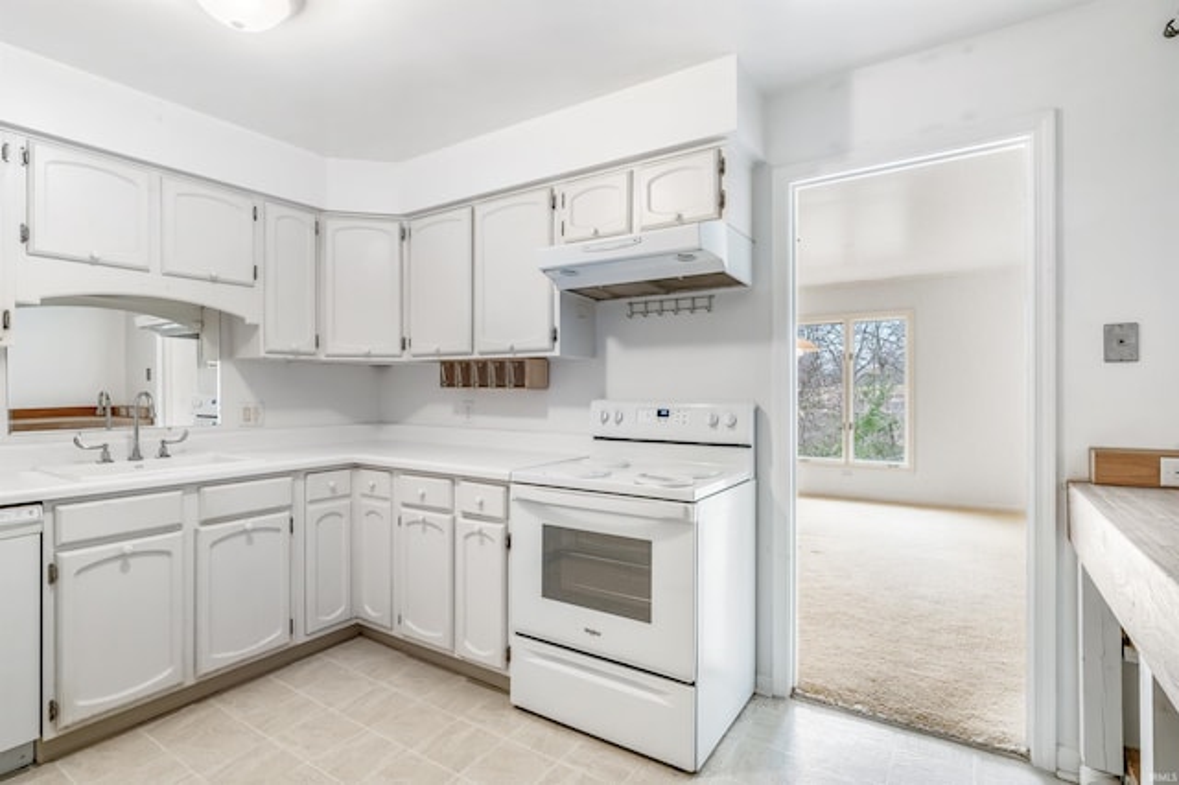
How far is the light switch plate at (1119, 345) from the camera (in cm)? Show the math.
Opposite edges: (1121, 322), (1121, 363)
Real size ≈ 12.8 cm
Apparent size = 363 − 322 = 41 px
Focal length ≈ 590 px
Distance from the camera = focal length × real size ÷ apparent size = 590 × 12.8 ÷ 41 = 184.2 cm
